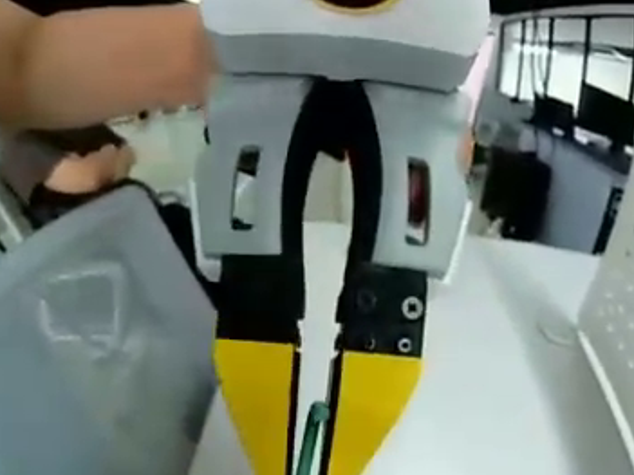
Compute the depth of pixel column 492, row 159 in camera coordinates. 99.6 inches
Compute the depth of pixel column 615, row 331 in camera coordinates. 11.7 inches
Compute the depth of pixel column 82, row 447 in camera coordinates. 7.0 inches
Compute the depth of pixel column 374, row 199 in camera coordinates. 4.1 inches
